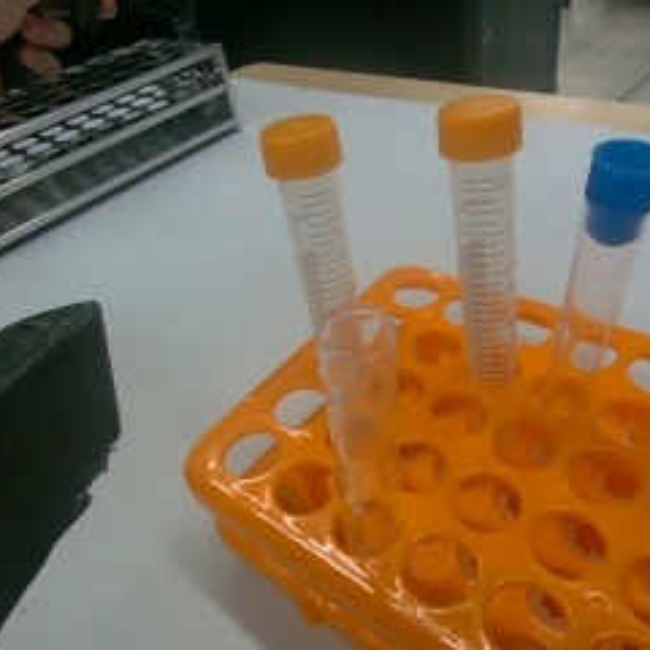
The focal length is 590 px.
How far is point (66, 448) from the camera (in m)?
0.07
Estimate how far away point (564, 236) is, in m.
0.33
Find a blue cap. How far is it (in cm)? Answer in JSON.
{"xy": [632, 163], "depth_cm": 12.6}
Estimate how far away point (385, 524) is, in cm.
14.5
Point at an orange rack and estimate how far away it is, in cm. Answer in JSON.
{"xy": [589, 543], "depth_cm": 14.7}
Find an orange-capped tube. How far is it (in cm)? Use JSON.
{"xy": [480, 120], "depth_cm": 14.1}
